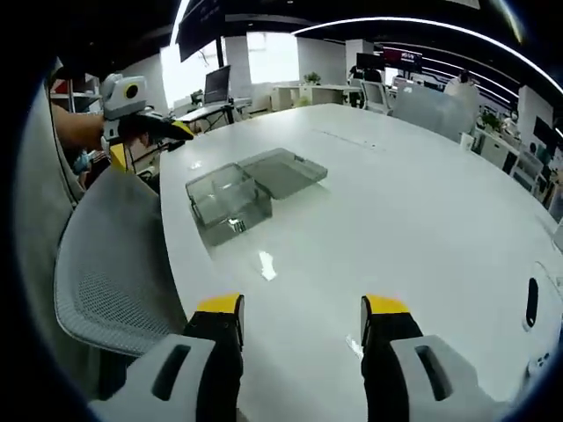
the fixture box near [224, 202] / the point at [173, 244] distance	12.2 cm.
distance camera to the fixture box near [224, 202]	28.5 cm.
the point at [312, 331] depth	16.9 cm.
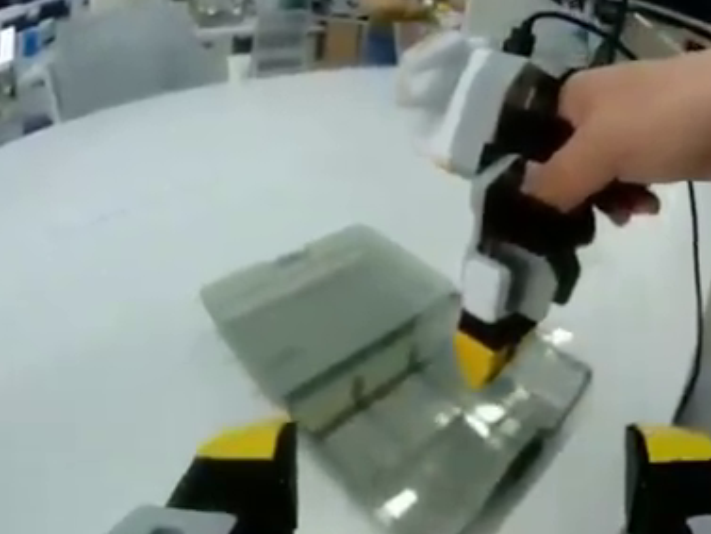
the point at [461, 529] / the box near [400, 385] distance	11.1 cm.
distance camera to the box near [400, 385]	27.5 cm.
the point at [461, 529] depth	18.9 cm.
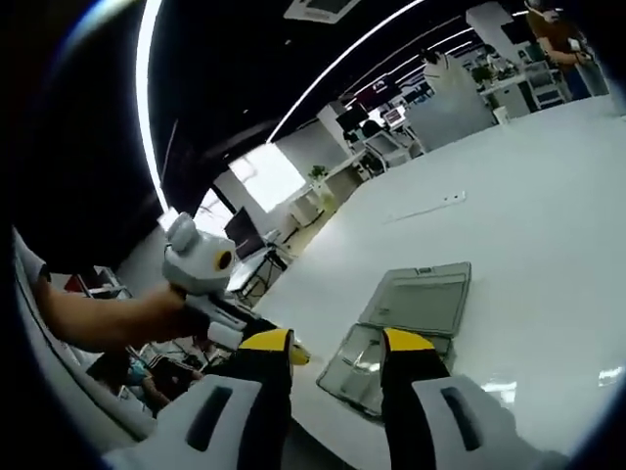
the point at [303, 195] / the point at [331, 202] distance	83.1 cm.
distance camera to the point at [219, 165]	413.1 cm.
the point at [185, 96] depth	170.0 cm.
